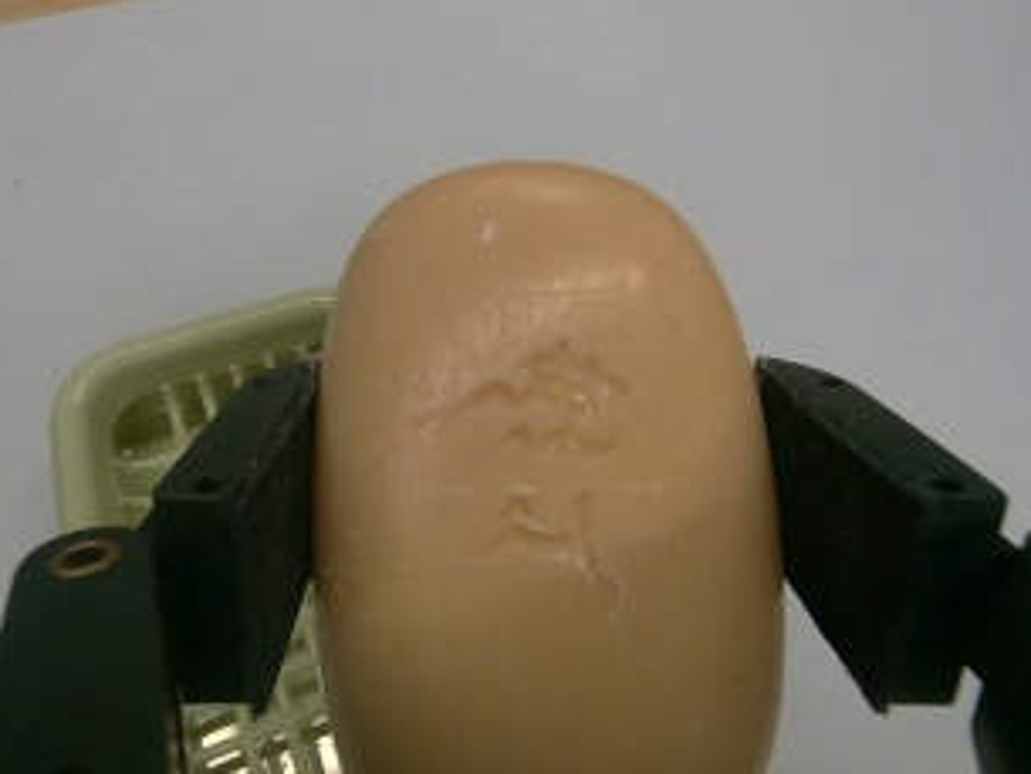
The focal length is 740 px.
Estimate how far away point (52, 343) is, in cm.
21.7
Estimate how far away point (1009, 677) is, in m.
0.064
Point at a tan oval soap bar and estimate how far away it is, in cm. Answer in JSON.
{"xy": [552, 576], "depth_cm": 7.3}
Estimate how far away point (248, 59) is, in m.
0.285
